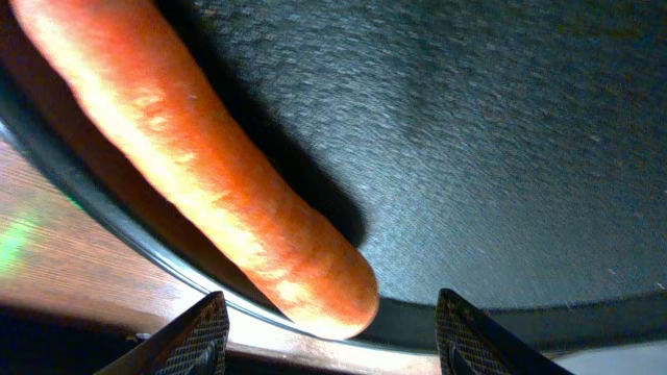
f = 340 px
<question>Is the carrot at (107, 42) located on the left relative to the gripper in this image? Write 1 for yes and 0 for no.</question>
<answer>1</answer>
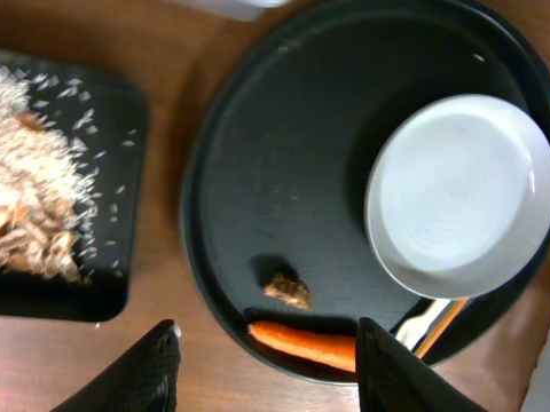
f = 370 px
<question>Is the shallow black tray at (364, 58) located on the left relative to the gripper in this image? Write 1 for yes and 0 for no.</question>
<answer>0</answer>
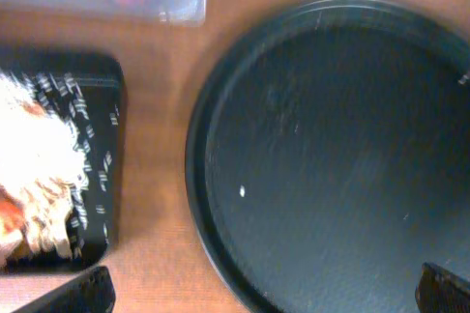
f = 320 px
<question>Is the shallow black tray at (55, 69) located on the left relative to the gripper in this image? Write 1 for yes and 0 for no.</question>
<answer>1</answer>
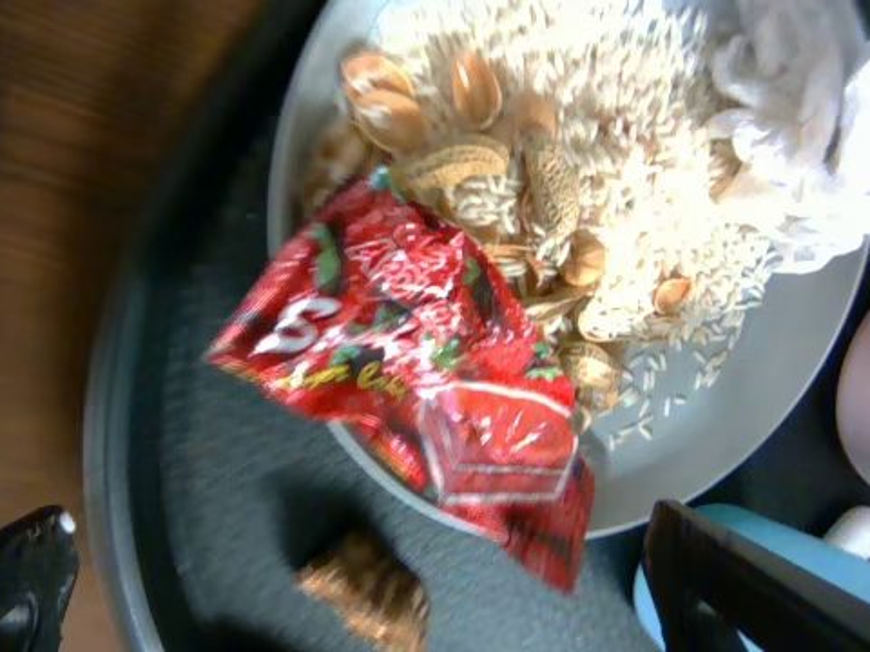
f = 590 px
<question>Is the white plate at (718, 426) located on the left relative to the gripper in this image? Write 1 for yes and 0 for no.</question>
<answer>0</answer>
